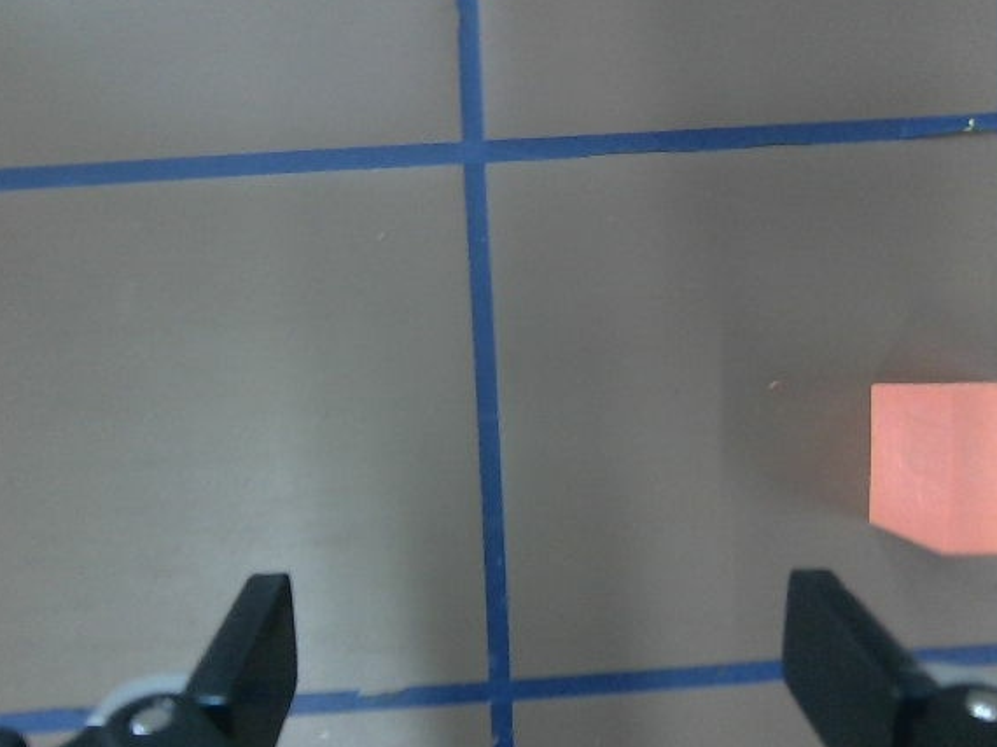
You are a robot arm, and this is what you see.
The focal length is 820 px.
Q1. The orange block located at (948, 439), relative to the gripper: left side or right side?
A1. right

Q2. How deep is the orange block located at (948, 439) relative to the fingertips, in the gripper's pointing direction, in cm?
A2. 16.2

